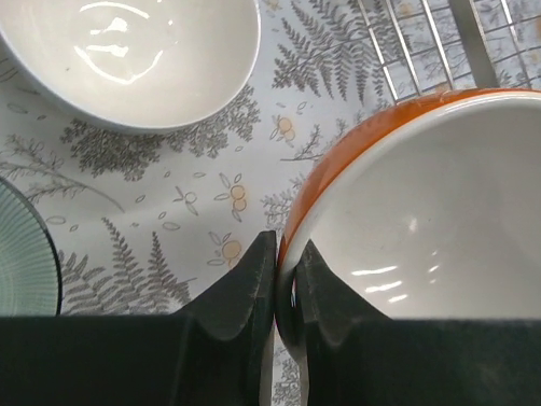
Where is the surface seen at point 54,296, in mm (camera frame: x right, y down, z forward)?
(-83, 36, 166)

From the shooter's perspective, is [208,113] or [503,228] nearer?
[503,228]

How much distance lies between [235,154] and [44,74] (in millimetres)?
115

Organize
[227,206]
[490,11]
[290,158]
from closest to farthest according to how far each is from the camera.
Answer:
[227,206], [290,158], [490,11]

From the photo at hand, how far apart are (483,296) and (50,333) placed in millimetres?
172

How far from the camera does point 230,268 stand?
26.5 centimetres

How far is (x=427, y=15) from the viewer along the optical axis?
0.259 m

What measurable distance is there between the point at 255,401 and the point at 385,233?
4.16 inches

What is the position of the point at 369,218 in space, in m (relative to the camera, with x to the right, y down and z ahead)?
(0.040, 0.006, 0.171)

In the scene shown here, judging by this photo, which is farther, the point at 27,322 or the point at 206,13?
the point at 206,13

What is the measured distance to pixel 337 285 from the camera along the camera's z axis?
9.6 centimetres

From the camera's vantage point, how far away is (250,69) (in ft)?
0.683

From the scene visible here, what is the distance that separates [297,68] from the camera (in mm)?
304

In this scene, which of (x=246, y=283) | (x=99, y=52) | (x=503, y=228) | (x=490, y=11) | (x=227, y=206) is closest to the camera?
(x=246, y=283)

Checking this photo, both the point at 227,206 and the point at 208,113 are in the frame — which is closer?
the point at 208,113

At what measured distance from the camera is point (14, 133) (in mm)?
213

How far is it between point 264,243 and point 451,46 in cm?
35.9

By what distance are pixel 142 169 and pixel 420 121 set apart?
0.588 ft

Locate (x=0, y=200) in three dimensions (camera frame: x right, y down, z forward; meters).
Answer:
(-0.103, -0.001, 0.165)

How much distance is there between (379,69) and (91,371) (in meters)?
0.353

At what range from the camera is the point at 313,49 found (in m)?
0.312

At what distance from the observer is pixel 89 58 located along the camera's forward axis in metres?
0.223

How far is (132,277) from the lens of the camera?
23.6 centimetres
